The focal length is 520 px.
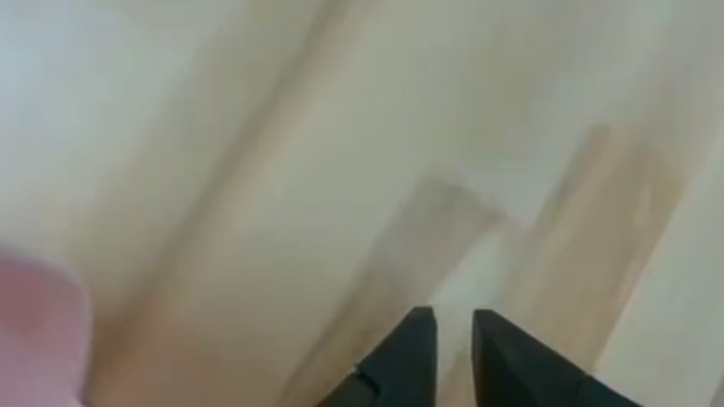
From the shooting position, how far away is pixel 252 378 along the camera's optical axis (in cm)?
17.4

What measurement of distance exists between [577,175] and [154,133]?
0.15 meters

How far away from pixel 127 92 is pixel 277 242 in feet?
0.24

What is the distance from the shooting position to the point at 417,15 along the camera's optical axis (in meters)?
0.20

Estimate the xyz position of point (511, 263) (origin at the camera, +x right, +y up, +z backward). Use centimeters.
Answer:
(5.4, -2.2, -18.3)

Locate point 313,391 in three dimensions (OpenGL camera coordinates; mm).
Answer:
(-16, -64, -175)

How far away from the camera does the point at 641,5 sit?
0.20 m

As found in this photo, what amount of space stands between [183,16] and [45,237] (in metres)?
0.09

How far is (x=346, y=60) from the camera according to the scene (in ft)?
0.63

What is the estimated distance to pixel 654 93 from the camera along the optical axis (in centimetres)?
19.4

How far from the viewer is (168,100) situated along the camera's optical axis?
0.19 m

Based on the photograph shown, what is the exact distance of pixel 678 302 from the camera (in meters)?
0.18

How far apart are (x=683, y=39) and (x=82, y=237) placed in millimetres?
232

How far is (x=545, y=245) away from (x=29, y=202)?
17.8 centimetres

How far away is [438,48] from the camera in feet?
0.64

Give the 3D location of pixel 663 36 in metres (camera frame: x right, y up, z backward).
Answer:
(0.118, 0.066, -0.197)

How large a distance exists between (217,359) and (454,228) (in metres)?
0.09

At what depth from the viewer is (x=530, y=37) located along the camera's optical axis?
0.643ft
